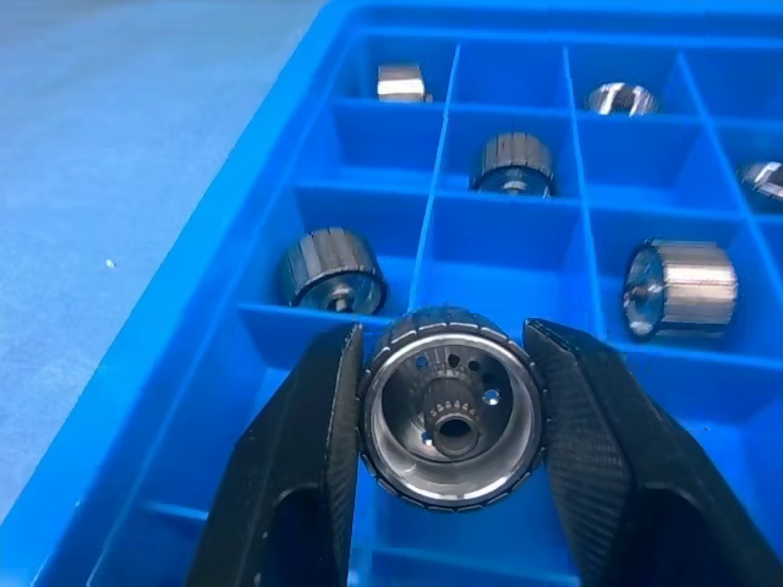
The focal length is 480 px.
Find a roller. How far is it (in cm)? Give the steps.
Pixel: (450, 406)
Edges: (450, 307), (454, 510)
Apparent size = √((454 − 450)² + (510 − 307)²) = 203 px
Actual size ≈ 3.9 cm
Distance = focal length × actual size / apparent size = 480 × 3.9 / 203 = 9.2 cm
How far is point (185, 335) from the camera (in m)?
0.11
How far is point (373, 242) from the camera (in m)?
0.18
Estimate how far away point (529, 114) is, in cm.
19.1
